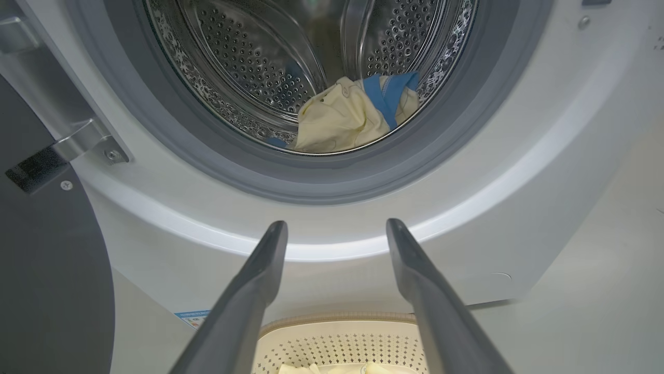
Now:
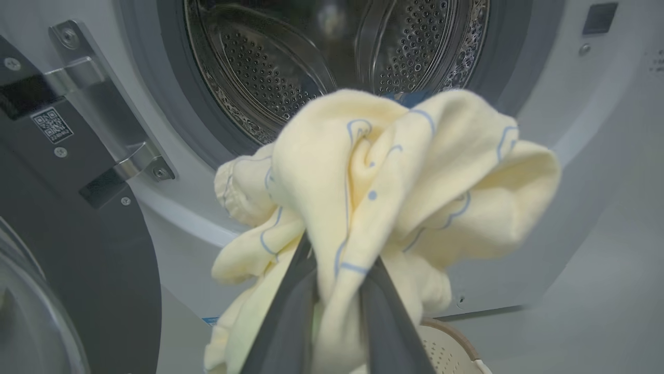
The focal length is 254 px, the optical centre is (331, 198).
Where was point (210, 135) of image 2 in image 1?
[168, 113]
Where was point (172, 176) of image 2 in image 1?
[126, 159]
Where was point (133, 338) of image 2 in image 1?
[79, 337]
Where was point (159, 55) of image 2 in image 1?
[102, 18]
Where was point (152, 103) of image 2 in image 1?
[98, 74]
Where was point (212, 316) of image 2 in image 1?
[186, 310]
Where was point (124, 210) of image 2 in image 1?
[67, 196]
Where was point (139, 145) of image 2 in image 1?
[85, 122]
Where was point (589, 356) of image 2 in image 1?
[574, 352]
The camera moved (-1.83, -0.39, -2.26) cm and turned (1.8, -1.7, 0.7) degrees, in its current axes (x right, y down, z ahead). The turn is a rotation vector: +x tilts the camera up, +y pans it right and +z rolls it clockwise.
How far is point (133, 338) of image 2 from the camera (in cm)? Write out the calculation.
Same point in image 1: (79, 337)
Lens distortion: too large to triangulate
Estimated depth ≈ 20.6 cm
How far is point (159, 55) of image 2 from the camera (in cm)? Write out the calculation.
Same point in image 1: (102, 18)
Lens distortion: too large to triangulate
Estimated depth ≈ 19.4 cm
